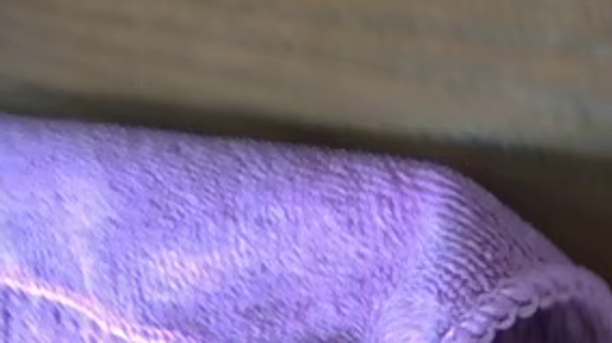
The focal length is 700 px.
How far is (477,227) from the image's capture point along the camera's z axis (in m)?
0.10

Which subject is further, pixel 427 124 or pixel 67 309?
pixel 67 309

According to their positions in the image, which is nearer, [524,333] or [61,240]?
[524,333]

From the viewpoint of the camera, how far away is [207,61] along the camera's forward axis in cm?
14.3

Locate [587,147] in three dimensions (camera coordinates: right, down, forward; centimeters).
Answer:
(4.0, -0.3, 9.4)

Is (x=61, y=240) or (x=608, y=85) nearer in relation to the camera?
(x=608, y=85)

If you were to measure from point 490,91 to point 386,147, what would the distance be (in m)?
0.02

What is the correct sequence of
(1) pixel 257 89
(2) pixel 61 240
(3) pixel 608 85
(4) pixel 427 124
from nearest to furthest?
(3) pixel 608 85, (4) pixel 427 124, (1) pixel 257 89, (2) pixel 61 240

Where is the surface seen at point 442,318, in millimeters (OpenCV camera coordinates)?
(20, 21, 100)

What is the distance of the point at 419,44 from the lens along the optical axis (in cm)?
11.1

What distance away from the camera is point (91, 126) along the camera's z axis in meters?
0.17

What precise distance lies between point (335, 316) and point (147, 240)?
0.159 feet

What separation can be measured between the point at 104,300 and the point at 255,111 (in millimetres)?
62

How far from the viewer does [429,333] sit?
10.3cm

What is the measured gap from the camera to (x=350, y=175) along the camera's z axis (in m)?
0.12

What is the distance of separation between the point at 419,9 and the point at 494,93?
19 millimetres

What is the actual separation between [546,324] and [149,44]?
10.1 cm

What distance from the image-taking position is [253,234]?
13.5cm

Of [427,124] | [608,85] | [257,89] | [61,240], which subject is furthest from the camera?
[61,240]

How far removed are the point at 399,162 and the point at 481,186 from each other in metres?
0.01

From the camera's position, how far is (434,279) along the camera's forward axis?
0.10 metres

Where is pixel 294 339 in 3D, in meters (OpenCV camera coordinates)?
(-0.002, 0.031, 0.133)

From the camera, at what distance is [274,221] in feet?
0.43
